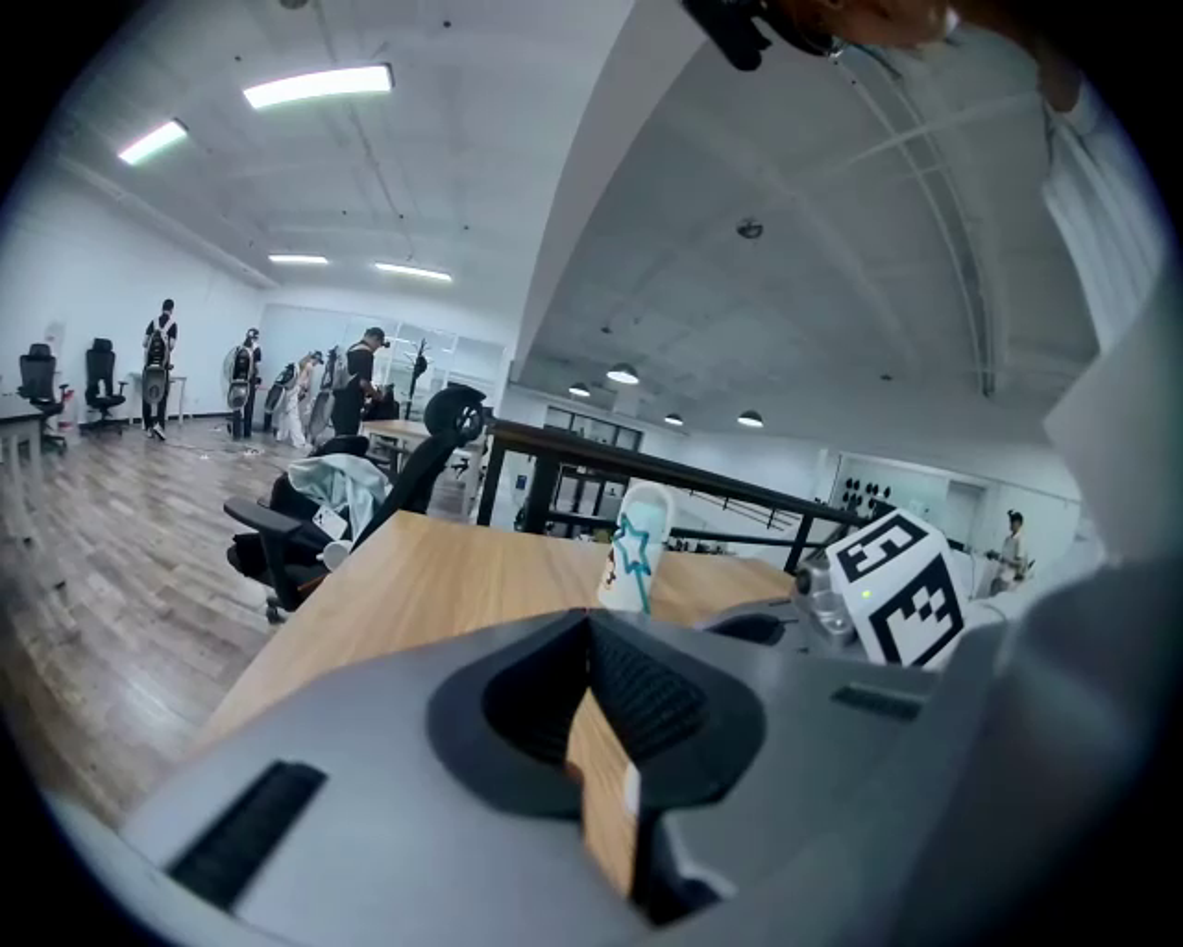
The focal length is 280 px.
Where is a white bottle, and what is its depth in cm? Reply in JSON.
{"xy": [646, 505], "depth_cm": 44.4}
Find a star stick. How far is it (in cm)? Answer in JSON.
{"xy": [629, 553], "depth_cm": 42.8}
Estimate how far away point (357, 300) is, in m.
3.54
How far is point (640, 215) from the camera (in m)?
2.34
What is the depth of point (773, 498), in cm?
108.9
